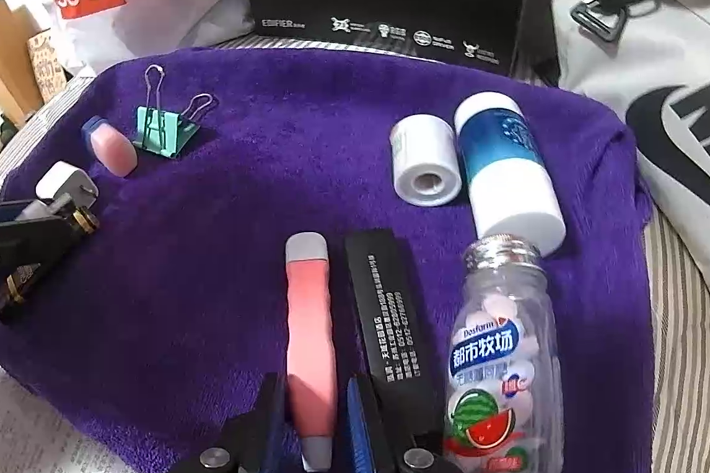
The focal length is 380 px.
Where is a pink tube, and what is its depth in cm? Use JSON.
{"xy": [309, 338], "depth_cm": 12.7}
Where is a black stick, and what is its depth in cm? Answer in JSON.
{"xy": [386, 314], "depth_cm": 12.9}
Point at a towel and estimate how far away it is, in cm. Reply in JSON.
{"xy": [247, 215], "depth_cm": 17.2}
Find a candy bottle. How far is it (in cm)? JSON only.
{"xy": [501, 363], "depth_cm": 9.3}
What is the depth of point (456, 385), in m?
0.104
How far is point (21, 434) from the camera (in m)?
0.138
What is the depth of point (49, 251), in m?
0.130
